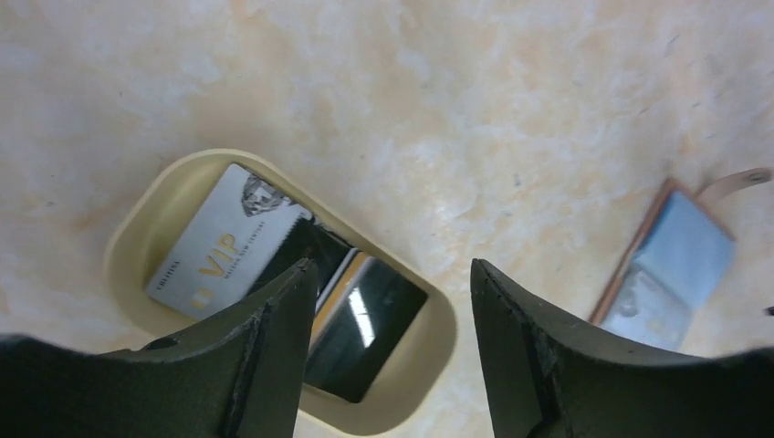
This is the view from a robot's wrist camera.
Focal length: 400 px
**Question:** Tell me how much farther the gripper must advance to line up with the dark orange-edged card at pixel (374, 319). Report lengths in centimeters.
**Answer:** 3.2 centimetres

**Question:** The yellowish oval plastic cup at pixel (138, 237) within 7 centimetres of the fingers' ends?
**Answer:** No

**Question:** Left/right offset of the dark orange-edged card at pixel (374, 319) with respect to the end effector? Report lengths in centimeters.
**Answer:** 1.2 centimetres to the left

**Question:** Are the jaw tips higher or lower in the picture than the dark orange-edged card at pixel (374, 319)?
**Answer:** Higher

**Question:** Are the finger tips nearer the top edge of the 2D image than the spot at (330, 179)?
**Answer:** No

